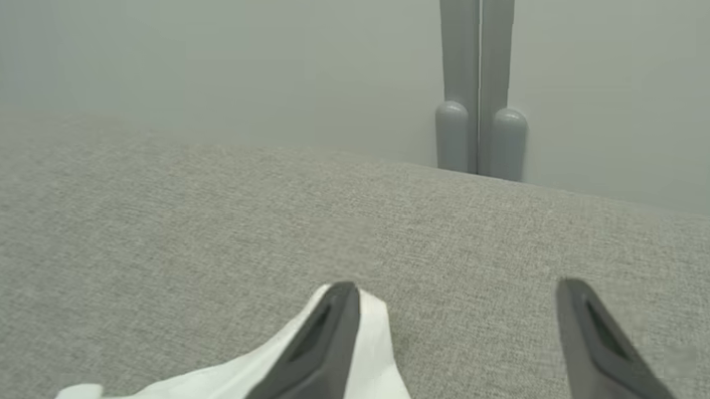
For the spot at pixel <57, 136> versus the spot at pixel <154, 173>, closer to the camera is the spot at pixel <154, 173>.
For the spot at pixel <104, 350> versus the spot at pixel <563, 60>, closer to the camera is the spot at pixel <104, 350>.
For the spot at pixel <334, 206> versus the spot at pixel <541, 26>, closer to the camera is the spot at pixel <334, 206>.
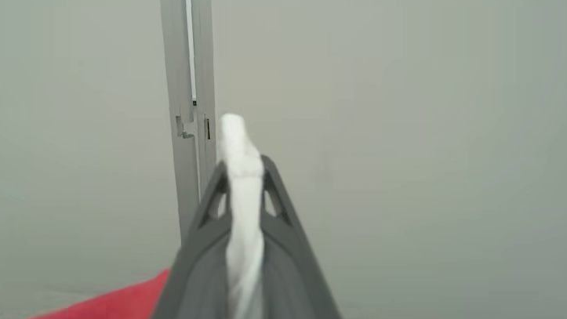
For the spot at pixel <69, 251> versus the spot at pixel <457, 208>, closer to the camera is the spot at pixel <457, 208>.
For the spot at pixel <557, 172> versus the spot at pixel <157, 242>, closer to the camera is the spot at pixel <557, 172>.
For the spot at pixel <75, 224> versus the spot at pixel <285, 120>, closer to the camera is the spot at pixel <285, 120>.
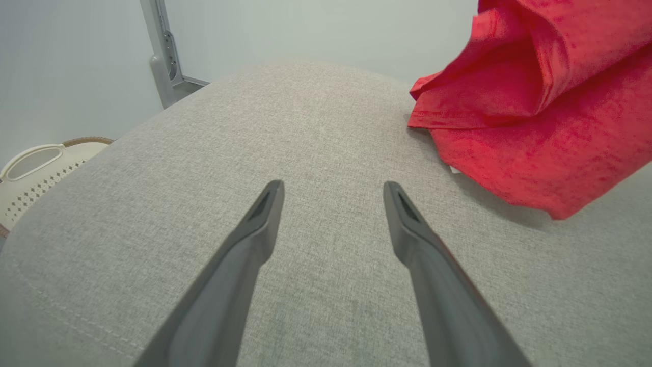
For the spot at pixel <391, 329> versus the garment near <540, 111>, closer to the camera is the spot at pixel <391, 329>.
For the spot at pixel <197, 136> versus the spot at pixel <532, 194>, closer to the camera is the spot at pixel <532, 194>.
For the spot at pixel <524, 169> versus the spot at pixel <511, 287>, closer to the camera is the spot at pixel <511, 287>.
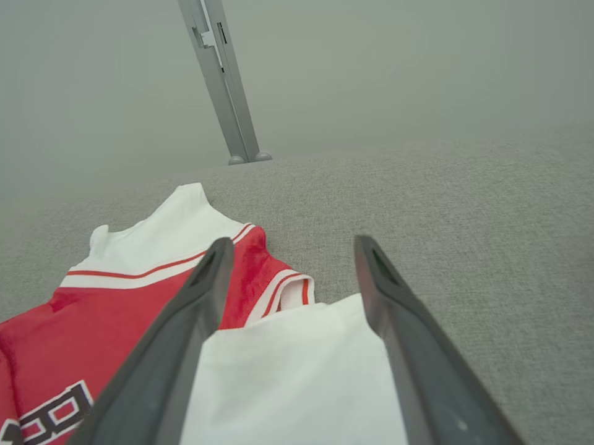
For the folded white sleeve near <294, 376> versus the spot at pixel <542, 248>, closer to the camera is the folded white sleeve near <294, 376>.
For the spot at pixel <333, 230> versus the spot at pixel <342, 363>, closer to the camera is the spot at pixel <342, 363>.
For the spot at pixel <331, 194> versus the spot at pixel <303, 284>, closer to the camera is the spot at pixel <303, 284>.
